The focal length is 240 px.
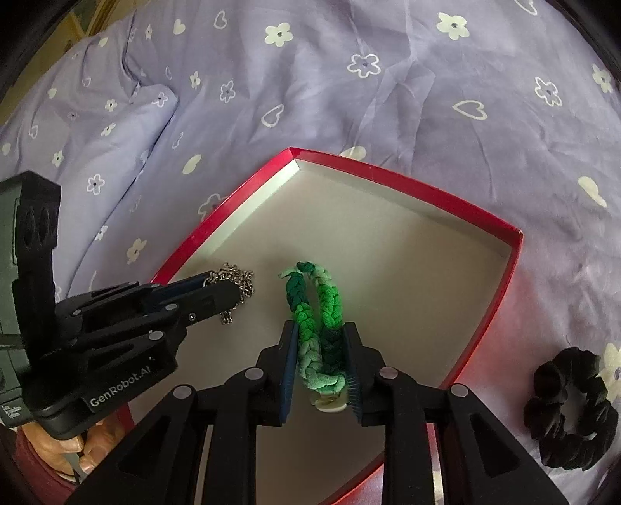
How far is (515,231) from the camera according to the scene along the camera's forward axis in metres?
0.10

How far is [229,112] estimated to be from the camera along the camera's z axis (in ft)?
1.02

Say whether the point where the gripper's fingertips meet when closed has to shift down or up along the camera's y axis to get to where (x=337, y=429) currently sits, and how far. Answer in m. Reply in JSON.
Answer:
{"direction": "down", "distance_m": 0.047}

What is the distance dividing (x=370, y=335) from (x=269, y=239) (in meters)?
0.11

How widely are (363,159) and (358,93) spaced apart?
0.11 metres

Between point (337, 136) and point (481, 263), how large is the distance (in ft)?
0.62

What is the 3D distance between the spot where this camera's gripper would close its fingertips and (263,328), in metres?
0.04

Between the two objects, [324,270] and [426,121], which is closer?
[324,270]

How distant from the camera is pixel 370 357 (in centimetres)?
9.1

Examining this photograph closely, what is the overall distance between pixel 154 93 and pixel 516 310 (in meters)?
0.72

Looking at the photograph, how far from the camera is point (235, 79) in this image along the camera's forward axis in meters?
0.29

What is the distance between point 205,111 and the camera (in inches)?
13.28

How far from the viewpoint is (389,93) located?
209 millimetres

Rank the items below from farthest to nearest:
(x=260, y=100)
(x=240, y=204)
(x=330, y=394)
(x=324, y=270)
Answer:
(x=260, y=100) > (x=240, y=204) > (x=324, y=270) > (x=330, y=394)

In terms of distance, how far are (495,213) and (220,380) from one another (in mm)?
220

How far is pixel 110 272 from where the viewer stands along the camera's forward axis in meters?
0.26

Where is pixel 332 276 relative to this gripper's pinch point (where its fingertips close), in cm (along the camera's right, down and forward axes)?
(0.9, -3.1, 2.4)

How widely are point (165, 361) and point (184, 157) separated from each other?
364mm

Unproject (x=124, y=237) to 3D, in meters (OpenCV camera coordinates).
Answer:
(-0.304, -0.047, 0.288)

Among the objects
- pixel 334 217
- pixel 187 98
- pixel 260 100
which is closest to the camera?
pixel 334 217

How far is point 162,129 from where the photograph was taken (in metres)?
0.42

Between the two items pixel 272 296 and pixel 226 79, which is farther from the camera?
pixel 226 79

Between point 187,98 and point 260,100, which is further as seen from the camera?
point 187,98

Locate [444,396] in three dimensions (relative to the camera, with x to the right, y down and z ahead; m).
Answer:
(0.045, 0.046, 0.066)

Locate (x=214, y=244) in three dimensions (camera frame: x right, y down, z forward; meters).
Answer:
(-0.093, -0.020, 0.205)

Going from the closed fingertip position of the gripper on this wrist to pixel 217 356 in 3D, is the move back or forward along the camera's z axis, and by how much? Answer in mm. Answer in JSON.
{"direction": "forward", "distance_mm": 20}

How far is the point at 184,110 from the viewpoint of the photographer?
1.235 feet
